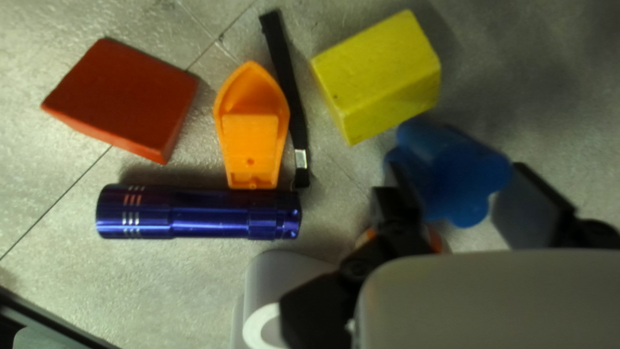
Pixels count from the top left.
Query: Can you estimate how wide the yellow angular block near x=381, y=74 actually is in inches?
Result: 1.6 inches
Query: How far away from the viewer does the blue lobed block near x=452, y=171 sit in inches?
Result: 5.4 inches
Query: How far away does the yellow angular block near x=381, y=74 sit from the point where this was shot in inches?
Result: 4.8 inches
